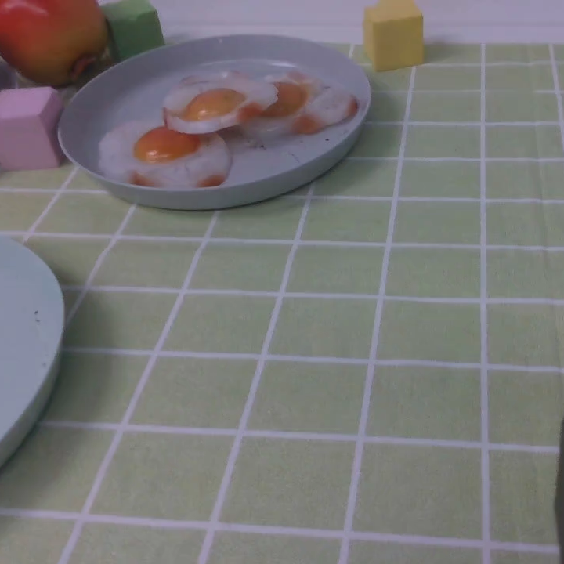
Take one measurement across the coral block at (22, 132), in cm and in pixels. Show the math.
True size ≈ 4.7 cm
Endpoints: (22, 89), (23, 169)
Size in the image = √((23 − 22)² + (169 − 89)²) = 80 px
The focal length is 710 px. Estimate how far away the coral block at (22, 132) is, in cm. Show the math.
Distance = focal length × true size / size in the image = 710 × 4.7 / 80 = 41.7 cm
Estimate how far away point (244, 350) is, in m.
0.31
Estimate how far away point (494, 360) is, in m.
0.30
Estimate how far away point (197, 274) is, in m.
0.35
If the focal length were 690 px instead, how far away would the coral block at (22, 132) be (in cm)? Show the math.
Distance = focal length × true size / size in the image = 690 × 4.7 / 80 = 40.5 cm
